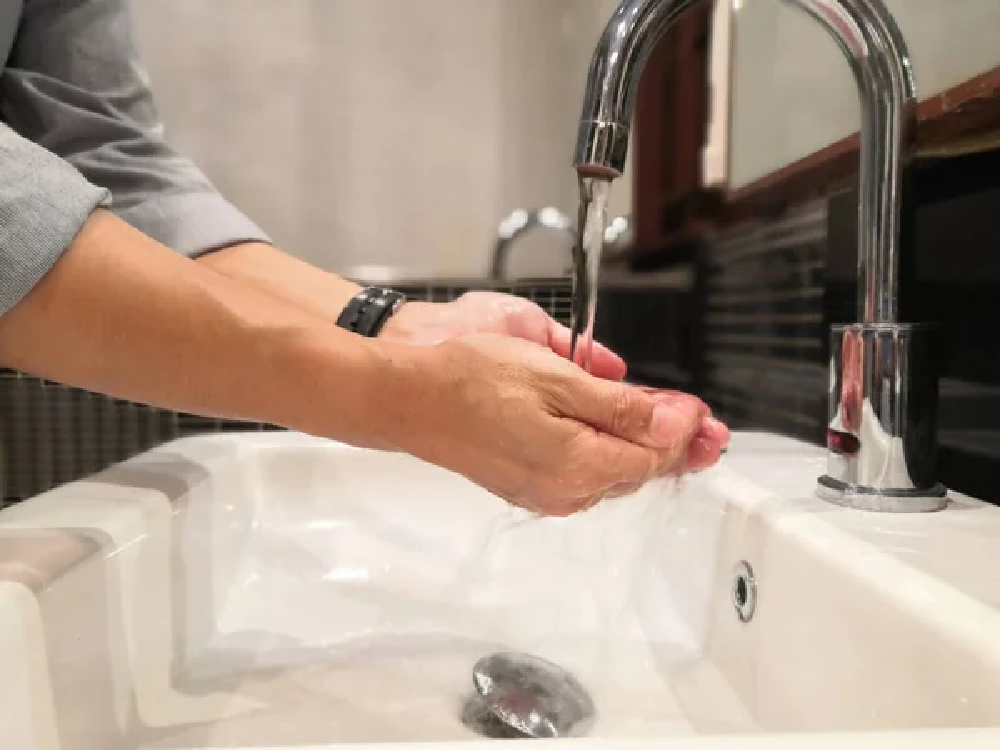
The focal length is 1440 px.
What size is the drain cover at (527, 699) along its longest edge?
Approximately 6.3 centimeters

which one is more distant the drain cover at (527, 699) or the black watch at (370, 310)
The black watch

